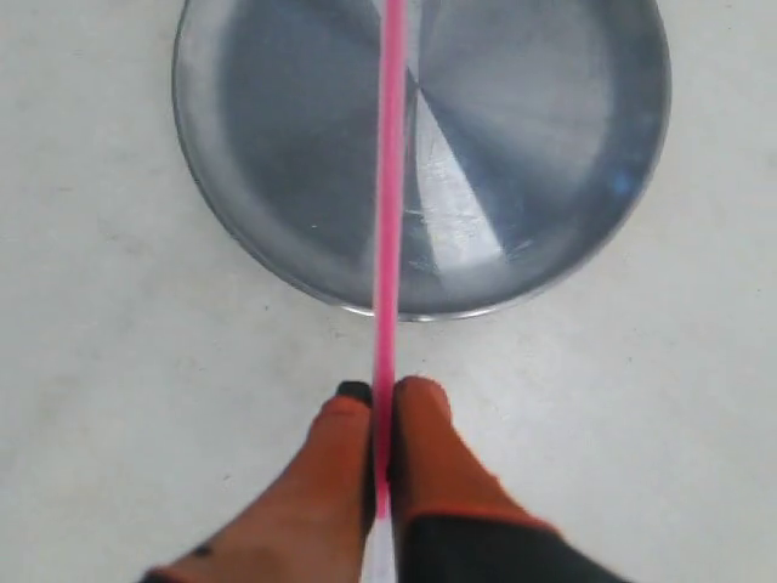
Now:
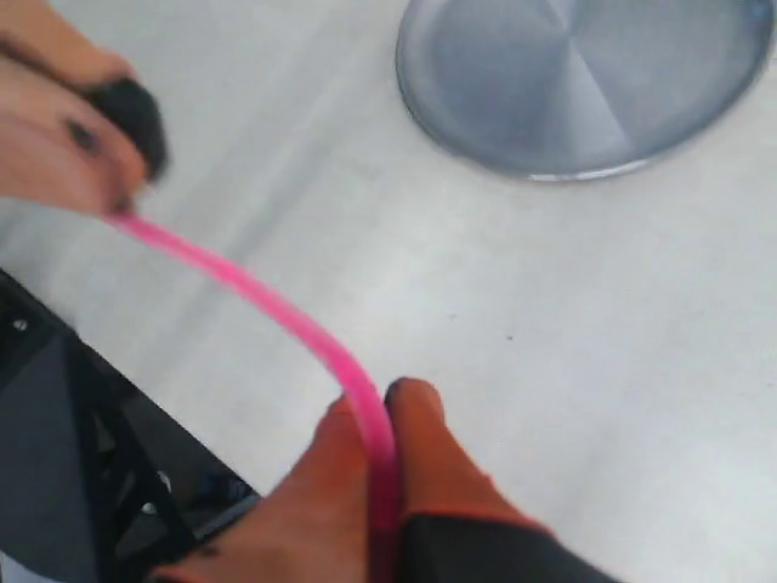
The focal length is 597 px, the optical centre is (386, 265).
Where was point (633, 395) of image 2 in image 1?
out of view
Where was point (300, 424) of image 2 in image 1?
out of view
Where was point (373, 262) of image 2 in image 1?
[123, 390]
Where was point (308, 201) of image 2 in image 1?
[32, 276]
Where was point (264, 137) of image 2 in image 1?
out of view
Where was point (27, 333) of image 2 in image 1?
out of view
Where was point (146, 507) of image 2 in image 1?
out of view
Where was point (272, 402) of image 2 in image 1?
out of view
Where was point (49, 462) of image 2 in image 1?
out of view
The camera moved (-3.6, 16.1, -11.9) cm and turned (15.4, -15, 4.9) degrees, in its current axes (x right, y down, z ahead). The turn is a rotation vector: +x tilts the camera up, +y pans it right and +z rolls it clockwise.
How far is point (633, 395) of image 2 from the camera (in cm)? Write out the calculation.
Match in image 1: out of view, so can't triangulate
Depth by eye: about 34.5 cm
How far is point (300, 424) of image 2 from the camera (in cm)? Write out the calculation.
Match in image 1: out of view, so can't triangulate
Depth by eye: about 40.1 cm
